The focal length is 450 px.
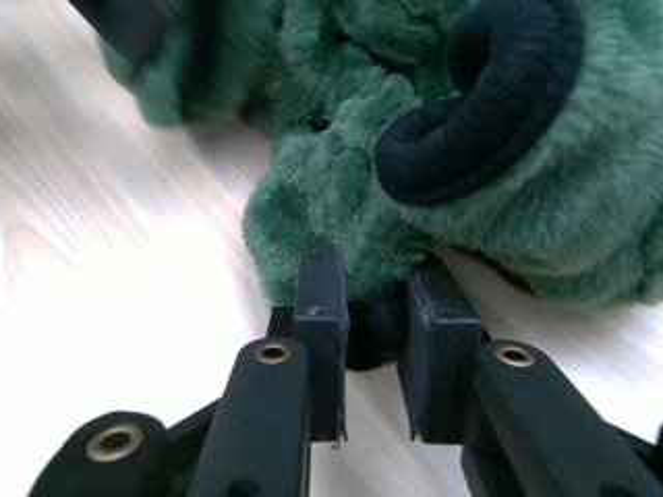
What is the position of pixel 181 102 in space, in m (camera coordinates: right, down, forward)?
(-0.049, -0.048, 0.146)

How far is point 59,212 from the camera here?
0.538 ft

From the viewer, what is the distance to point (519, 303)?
5.32 inches

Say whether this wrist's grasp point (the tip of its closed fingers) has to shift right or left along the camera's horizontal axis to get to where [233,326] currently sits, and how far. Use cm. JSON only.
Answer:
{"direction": "left", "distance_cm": 3.7}

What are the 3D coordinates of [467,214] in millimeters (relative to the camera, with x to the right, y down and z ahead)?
(25, -6, 85)

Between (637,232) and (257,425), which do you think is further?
(637,232)

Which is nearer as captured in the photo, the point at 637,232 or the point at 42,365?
the point at 637,232

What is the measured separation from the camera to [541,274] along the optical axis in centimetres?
11.1

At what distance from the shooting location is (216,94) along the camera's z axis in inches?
5.88

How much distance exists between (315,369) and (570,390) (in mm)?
37

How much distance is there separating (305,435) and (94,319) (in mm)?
112

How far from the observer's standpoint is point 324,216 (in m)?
0.10

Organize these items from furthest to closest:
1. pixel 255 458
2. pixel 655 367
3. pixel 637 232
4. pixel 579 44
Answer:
1. pixel 655 367
2. pixel 637 232
3. pixel 579 44
4. pixel 255 458

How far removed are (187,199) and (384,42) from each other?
0.292 feet

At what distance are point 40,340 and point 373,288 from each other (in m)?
0.11

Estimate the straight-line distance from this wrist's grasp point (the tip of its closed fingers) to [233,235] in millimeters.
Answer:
59

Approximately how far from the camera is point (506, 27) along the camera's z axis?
0.277 feet

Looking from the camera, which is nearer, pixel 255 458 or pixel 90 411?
pixel 255 458

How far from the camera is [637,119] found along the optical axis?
0.08 metres

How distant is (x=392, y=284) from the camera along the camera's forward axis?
8.8cm

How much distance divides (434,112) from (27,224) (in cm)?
15.5

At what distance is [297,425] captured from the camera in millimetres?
54

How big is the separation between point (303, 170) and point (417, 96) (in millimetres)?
36

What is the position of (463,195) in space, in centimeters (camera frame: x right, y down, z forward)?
(2.6, -1.0, 8.8)

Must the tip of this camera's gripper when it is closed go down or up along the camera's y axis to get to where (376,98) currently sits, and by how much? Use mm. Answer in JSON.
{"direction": "up", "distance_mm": 40}

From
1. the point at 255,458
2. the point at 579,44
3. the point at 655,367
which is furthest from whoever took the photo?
the point at 655,367

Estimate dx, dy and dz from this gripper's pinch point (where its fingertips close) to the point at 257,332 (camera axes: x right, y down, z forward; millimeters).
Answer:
(-29, 19, 23)
